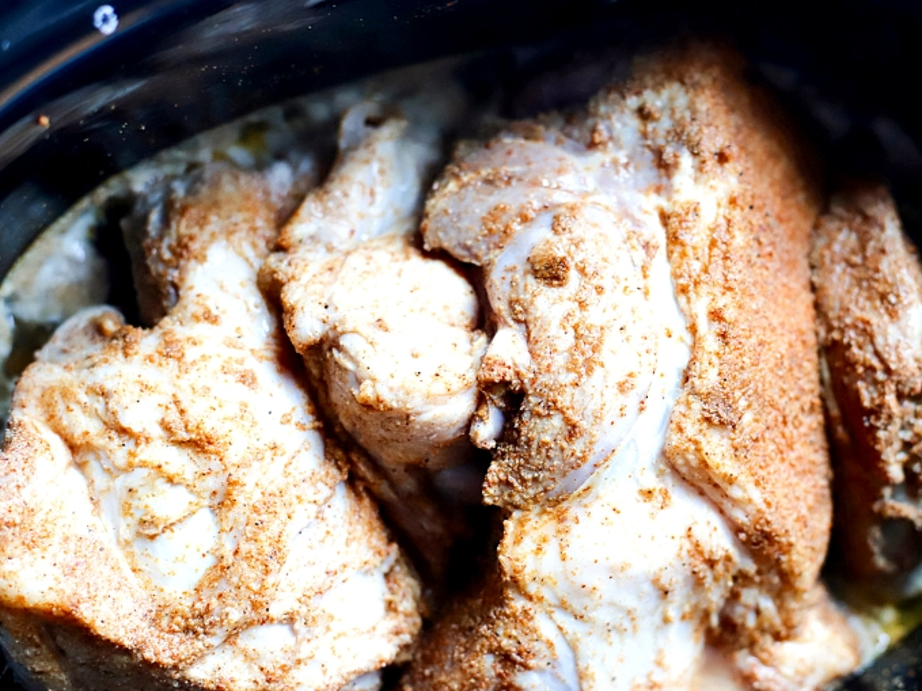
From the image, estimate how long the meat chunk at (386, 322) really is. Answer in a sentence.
It's 12.0 centimetres long.

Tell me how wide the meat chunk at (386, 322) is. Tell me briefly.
4.6 centimetres wide.

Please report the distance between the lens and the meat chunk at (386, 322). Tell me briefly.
37.1 centimetres.

